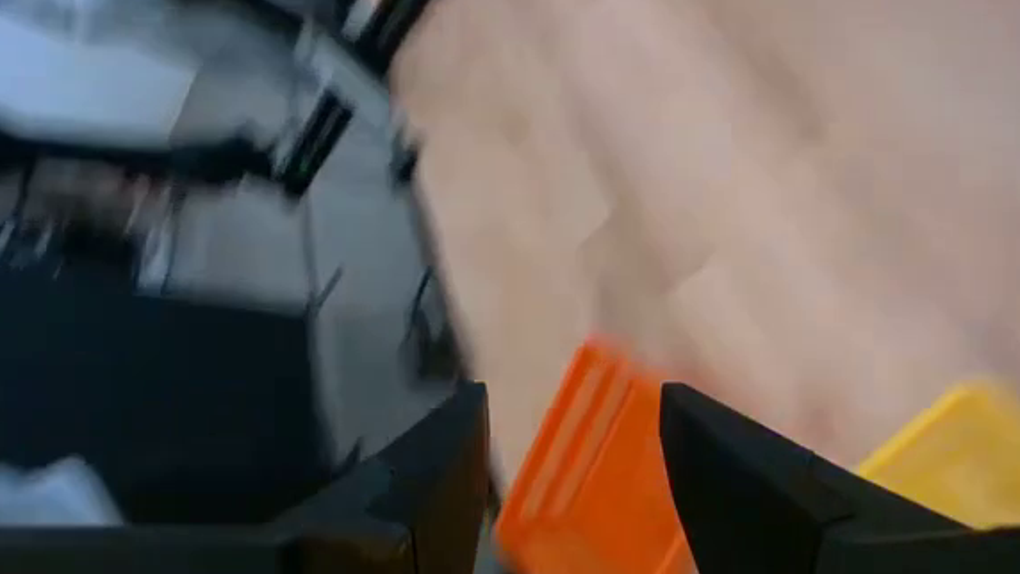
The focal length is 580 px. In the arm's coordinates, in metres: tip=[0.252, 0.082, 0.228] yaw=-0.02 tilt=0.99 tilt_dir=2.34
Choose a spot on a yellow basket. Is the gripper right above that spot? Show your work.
Yellow basket: at (981, 462)
Where the gripper would land: (889, 434)
Offset right in the image ~ 0.017 m
Offset up in the image ~ -0.012 m
Image right, in the arm's axes = (cos(yaw), sin(yaw)) = (cos(-0.02), sin(-0.02)) = (1.000, -0.020)
Image up, in the arm's axes = (-sin(yaw), cos(yaw)) = (0.020, 1.000)
Move = offset right * image right + offset up * image up = 0.017 * (1.000, -0.020) + (-0.012) * (0.020, 1.000) = (0.017, -0.012) m
Target = tip + move = (0.252, 0.082) + (0.017, -0.012) = (0.269, 0.070) m
Length of the move = sqrt(0.017**2 + (-0.012)**2) = 0.021 m
Lined up (within 0.02 m)? 0.021 >= 0.02, so no
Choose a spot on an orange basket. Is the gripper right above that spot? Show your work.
Orange basket: at (589, 530)
Where the gripper would land: (889, 434)
Offset right in the image ~ -0.210 m
Offset up in the image ~ -0.055 m
Image right, in the arm's axes = (cos(yaw), sin(yaw)) = (cos(-0.02), sin(-0.02)) = (1.000, -0.020)
Image up, in the arm's axes = (-sin(yaw), cos(yaw)) = (0.020, 1.000)
Move = offset right * image right + offset up * image up = -0.210 * (1.000, -0.020) + (-0.055) * (0.020, 1.000) = (-0.211, -0.051) m
Target = tip + move = (0.252, 0.082) + (-0.211, -0.051) = (0.041, 0.031) m
Length of the move = sqrt((-0.211)**2 + (-0.051)**2) = 0.217 m
Lined up (within 0.02 m)? 0.217 >= 0.02, so no
